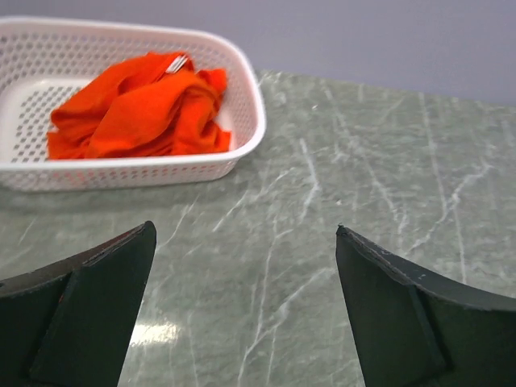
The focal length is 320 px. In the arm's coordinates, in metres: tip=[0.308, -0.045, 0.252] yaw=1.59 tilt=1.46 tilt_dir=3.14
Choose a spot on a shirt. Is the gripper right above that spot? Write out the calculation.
Shirt: pixel (141, 109)
Where the gripper would land: (198, 327)
Gap right in the image ≈ -0.095 m
Gap up in the image ≈ 0.196 m
Image right, in the arm's axes = (cos(yaw), sin(yaw)) = (cos(1.59), sin(1.59)) = (-0.019, 1.000)
Image up, in the arm's axes = (-sin(yaw), cos(yaw)) = (-1.000, -0.019)
Move = gap right · image right + gap up · image up = -0.095 · (-0.019, 1.000) + 0.196 · (-1.000, -0.019) = (-0.194, -0.099) m
Target = tip + move = (0.308, -0.045) + (-0.194, -0.099) = (0.114, -0.144) m
Length of the move = √((-0.194)² + (-0.099)²) = 0.218 m
Lined up (within 0.02 m)? 0.218 ≥ 0.02, so no
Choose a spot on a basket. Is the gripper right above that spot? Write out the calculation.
Basket: pixel (251, 121)
Where the gripper would land: (198, 327)
Gap right in the image ≈ 0.035 m
Gap up in the image ≈ 0.253 m
Image right, in the arm's axes = (cos(yaw), sin(yaw)) = (cos(1.59), sin(1.59)) = (-0.019, 1.000)
Image up, in the arm's axes = (-sin(yaw), cos(yaw)) = (-1.000, -0.019)
Move = gap right · image right + gap up · image up = 0.035 · (-0.019, 1.000) + 0.253 · (-1.000, -0.019) = (-0.254, 0.030) m
Target = tip + move = (0.308, -0.045) + (-0.254, 0.030) = (0.054, -0.015) m
Length of the move = √((-0.254)² + 0.030²) = 0.256 m
Lined up (within 0.02 m)? 0.256 ≥ 0.02, so no
